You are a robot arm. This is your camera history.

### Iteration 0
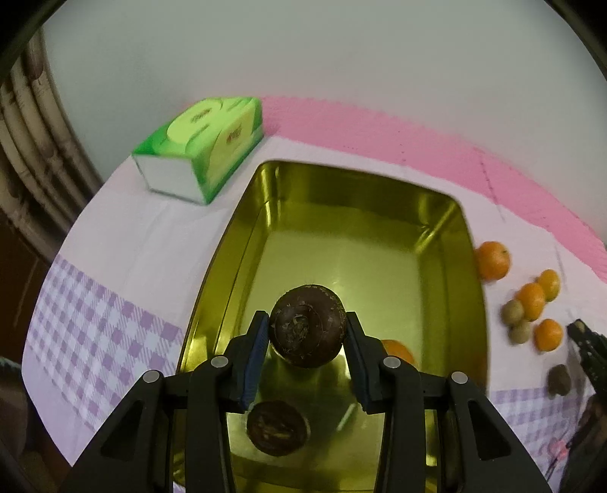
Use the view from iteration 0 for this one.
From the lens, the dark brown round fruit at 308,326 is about 4 inches away.

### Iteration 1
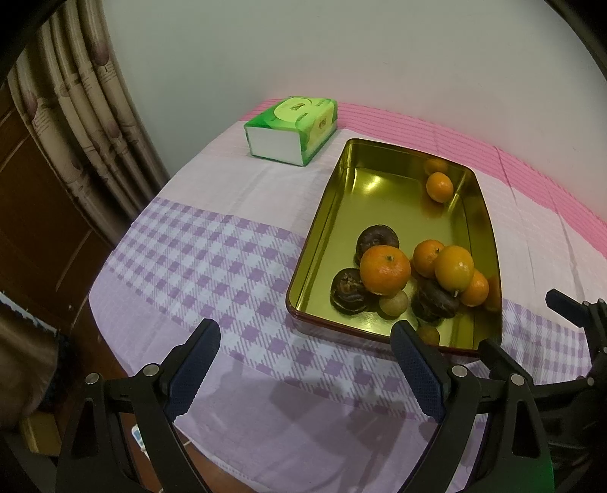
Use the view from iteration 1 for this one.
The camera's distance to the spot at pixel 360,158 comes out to 11 inches.
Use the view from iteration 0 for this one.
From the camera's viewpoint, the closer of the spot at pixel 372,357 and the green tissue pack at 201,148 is the spot at pixel 372,357.
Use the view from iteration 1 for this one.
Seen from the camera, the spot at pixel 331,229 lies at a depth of 10 inches.
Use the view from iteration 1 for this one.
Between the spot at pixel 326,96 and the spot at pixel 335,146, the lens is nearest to the spot at pixel 335,146.
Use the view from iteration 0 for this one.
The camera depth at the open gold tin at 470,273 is 5 inches.
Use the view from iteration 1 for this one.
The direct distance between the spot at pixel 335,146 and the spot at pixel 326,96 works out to 9 inches.
